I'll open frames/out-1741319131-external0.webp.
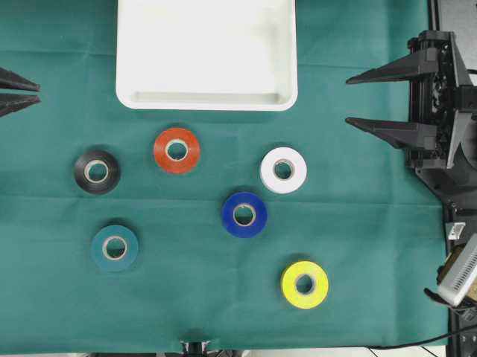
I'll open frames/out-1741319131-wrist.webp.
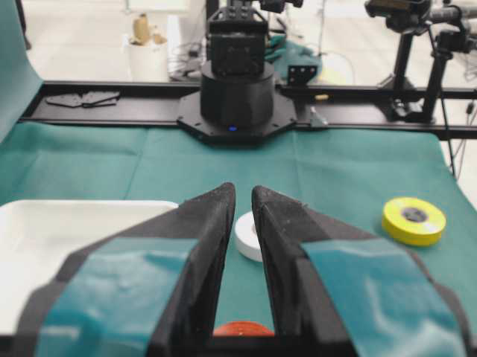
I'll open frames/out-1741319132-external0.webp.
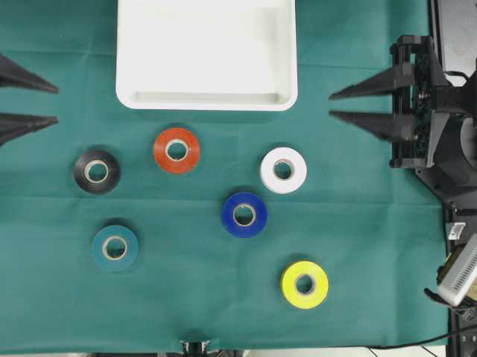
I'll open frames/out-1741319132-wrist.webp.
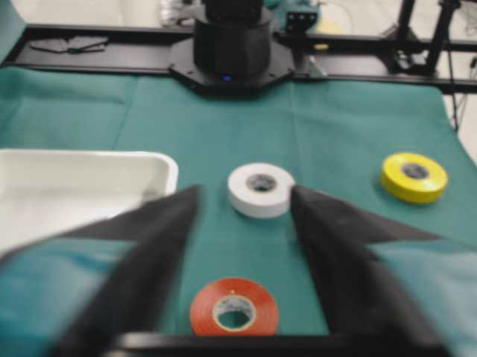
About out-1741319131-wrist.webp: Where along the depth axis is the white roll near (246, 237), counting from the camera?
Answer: 55.3 cm
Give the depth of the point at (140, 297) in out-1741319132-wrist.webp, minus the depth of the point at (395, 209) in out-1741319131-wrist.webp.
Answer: -47.9 cm
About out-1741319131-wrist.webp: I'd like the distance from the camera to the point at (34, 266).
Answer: 53.0 cm
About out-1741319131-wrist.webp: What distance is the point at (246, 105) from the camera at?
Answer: 77.3 cm
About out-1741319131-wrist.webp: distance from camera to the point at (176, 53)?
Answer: 231.4 cm
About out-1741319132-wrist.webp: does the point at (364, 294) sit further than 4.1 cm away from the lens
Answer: yes
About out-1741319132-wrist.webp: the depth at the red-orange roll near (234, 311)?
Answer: 42.6 cm
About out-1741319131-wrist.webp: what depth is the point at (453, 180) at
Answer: 70.2 cm
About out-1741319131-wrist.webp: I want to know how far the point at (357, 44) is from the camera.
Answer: 331.5 cm
